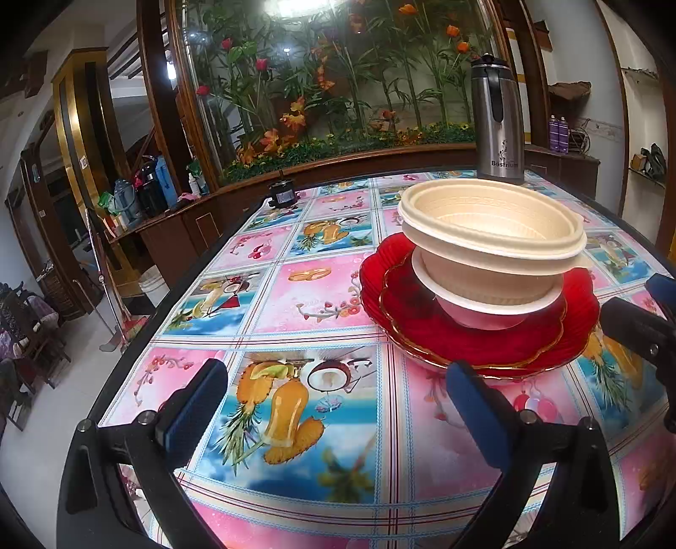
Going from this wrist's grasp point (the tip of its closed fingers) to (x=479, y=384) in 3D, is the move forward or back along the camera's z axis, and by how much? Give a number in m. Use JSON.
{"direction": "back", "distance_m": 0.047}

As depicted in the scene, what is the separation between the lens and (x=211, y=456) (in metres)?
0.142

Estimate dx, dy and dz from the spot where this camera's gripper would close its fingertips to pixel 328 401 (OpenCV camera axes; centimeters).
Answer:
(-0.6, 4.9, 4.3)

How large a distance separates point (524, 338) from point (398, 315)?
0.338 feet

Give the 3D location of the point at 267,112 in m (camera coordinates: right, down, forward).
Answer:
(-0.380, -0.937, 1.150)

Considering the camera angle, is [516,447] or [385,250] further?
[385,250]

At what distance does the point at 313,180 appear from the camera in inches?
50.60

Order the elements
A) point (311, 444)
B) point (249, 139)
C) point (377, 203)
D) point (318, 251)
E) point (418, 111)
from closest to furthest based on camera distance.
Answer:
point (311, 444) → point (318, 251) → point (377, 203) → point (418, 111) → point (249, 139)

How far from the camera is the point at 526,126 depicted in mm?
1071

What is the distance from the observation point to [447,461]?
0.117 meters

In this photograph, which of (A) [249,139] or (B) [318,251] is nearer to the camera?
(B) [318,251]

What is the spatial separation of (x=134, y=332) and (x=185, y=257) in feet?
2.935

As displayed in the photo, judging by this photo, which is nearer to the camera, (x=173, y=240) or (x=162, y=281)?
(x=173, y=240)

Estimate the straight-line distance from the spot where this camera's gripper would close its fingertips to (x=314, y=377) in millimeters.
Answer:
75

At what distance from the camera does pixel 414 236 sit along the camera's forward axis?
0.496 ft

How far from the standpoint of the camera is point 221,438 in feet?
0.510

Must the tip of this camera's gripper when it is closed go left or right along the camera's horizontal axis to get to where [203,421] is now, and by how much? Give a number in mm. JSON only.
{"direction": "left", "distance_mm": 51}

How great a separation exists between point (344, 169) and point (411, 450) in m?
1.311

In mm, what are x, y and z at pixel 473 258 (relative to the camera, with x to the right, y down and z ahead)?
(73, -14, 126)

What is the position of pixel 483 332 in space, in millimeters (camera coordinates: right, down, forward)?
(117, 38, 181)

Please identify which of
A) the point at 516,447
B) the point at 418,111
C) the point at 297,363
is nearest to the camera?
the point at 516,447

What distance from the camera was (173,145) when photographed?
1.206m

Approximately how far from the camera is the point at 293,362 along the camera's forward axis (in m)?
0.210

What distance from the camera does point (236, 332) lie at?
25.7 cm

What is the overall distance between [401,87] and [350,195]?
1021 mm

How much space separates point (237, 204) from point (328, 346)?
1.397m

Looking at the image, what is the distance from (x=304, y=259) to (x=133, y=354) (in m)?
0.274
